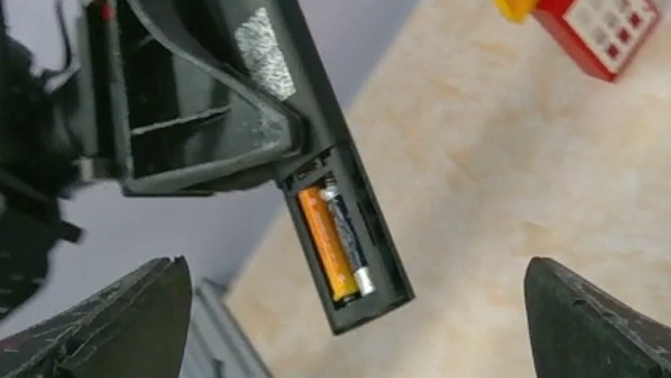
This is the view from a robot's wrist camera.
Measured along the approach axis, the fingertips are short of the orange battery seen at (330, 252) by 0.06 metres.
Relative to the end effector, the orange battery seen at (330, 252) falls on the left.
